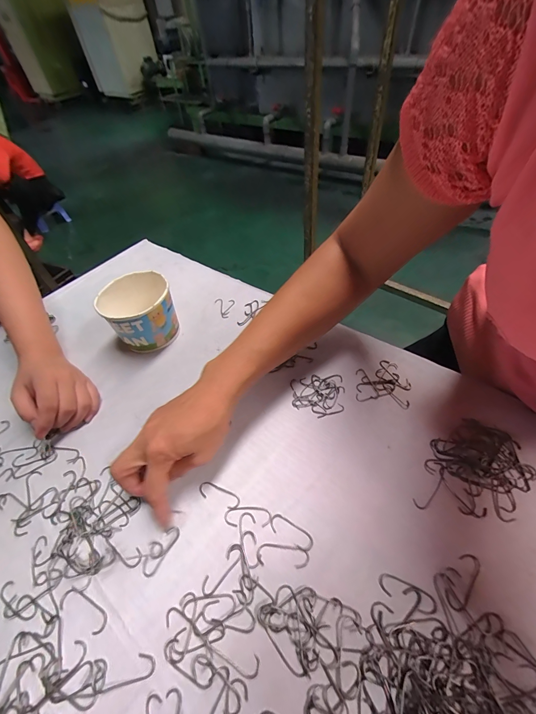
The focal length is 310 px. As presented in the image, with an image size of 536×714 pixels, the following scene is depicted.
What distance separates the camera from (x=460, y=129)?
17.3 cm

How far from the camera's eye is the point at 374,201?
270 millimetres

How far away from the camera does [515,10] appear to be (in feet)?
0.442

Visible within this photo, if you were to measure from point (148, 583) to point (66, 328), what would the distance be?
37.8cm

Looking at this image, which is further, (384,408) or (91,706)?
(384,408)

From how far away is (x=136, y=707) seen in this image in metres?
0.214

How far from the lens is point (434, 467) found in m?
0.300

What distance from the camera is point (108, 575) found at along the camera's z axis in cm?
26.4

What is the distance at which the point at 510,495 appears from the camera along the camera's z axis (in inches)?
10.97

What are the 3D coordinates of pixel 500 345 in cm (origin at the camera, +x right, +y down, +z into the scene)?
(25.2, -1.2, 33.5)

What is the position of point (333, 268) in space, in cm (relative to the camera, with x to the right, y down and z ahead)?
(6.7, -9.0, 31.7)

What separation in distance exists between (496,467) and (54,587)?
1.339 ft

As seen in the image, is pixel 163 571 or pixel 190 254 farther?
pixel 190 254

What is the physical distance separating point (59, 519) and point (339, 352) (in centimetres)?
34.8

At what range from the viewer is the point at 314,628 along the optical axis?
0.764ft

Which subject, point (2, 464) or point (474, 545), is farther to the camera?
point (2, 464)

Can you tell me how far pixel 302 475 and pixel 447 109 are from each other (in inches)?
11.68

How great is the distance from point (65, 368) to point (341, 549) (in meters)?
0.351

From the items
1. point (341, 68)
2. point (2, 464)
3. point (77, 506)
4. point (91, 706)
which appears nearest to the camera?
point (91, 706)

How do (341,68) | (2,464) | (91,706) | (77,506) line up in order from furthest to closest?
(341,68) > (2,464) > (77,506) > (91,706)

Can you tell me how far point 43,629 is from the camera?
0.245 metres

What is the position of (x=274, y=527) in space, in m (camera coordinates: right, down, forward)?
(0.006, 0.154, 0.279)

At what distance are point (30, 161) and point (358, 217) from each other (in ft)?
9.039
